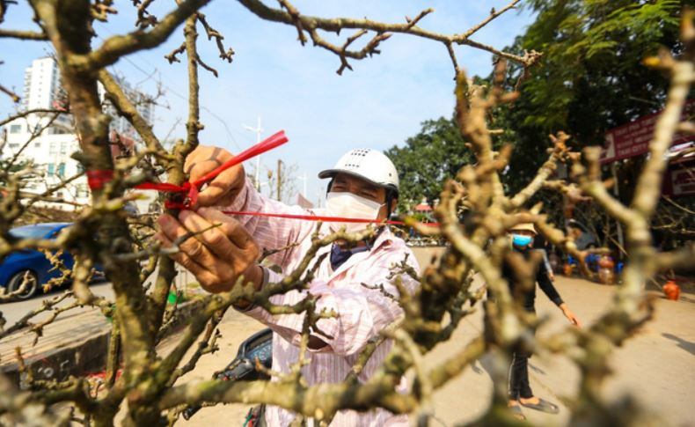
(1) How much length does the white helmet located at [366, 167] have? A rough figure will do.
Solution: close to 26 cm
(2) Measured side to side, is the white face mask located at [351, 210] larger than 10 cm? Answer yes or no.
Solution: yes
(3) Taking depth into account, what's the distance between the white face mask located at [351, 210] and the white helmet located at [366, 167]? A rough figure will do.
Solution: Estimated: 16 cm.
